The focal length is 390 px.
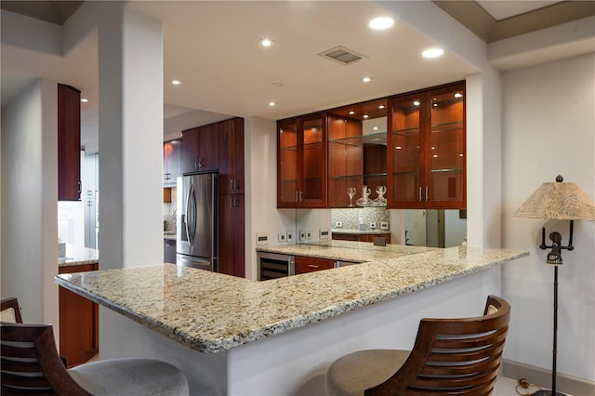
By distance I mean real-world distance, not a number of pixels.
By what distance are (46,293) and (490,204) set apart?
347 centimetres

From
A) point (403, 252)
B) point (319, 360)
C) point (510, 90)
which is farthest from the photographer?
point (403, 252)

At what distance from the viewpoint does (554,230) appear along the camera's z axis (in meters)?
2.91

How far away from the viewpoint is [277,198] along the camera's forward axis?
4539 mm

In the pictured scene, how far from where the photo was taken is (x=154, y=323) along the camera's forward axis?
3.66ft

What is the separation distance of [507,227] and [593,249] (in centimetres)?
57

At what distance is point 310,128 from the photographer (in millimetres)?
4270

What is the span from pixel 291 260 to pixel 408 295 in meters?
2.14

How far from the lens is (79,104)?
3.17m

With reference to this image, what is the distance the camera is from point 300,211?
478cm

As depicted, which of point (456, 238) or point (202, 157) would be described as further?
point (202, 157)

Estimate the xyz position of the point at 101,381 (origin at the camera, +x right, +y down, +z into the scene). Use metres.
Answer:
(-0.63, 0.59, 1.25)

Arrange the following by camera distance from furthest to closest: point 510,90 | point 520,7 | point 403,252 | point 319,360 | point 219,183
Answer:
point 219,183
point 403,252
point 510,90
point 520,7
point 319,360

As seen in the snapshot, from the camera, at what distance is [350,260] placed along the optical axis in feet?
11.3

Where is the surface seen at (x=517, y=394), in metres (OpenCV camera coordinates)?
(1.60, 1.43, 2.83)

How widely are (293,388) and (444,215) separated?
248 centimetres

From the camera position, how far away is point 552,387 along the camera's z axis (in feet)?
8.95

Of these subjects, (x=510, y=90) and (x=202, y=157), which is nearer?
(x=510, y=90)

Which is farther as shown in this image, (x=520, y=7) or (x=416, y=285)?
(x=520, y=7)

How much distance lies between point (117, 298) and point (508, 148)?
3044 mm

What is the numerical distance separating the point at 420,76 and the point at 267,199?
2173 millimetres

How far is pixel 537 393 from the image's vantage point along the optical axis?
2783 millimetres

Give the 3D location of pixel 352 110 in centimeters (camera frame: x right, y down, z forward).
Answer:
(56, -88, 390)
